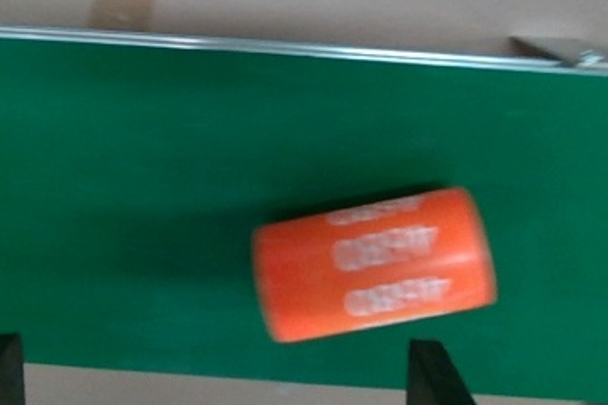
How wide is the orange cylinder seen at (376, 265) where the fingers would close on it in cm? Roughly is fine. Don't use digits.
four centimetres

